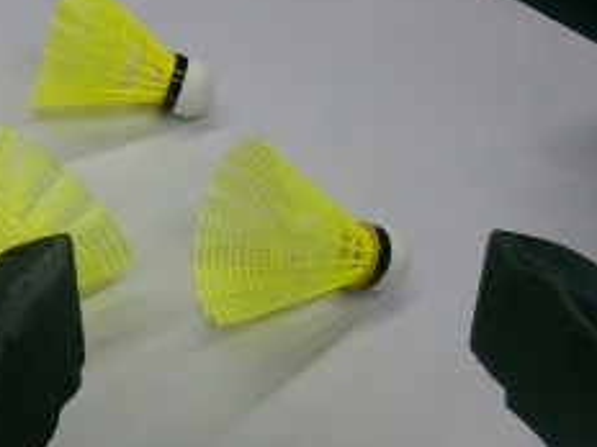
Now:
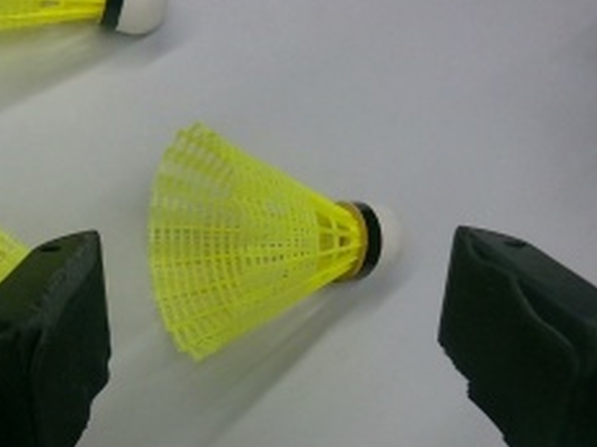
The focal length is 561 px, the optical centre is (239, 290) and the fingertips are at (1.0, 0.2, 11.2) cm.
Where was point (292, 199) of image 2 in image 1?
[322, 211]
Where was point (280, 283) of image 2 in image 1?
[300, 279]
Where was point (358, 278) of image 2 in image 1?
[370, 292]
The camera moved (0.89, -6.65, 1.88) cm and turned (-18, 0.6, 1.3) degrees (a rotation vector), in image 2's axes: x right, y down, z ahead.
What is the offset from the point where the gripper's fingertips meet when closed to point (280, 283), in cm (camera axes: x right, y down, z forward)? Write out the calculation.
In image 1: (300, 279)
Lens distortion: small
With the camera's turn undone = (300, 279) rotated by (18, -0.6, -1.3) degrees = (295, 94)
Shift in y = 94 - 283 = -189 px
Pixels from centre = 94 - 290 = -196 px
Depth = (focal length * move down - pixels from centre * move ahead) / shift = (561 * (-6.65) - (-196) * 1.88) / (-189) = (-3730.65 - (-368.48)) / (-189) = -3362.17 / (-189) = 17.8 cm
Right of the camera = (x - centre x) * depth / focal length = (280 - 239) * 17.8 / 561 = 1.3 cm
Down from the camera = (y - centre y) * depth / focal length = (283 - 290) * 17.8 / 561 = -0.2 cm
From the fingertips = (right, down, depth) - fingertips = (1.3, -0.2, 17.8) - (1.0, 0.2, 11.2) = (0.3, -0.4, 6.6) cm
Between the fingers? no
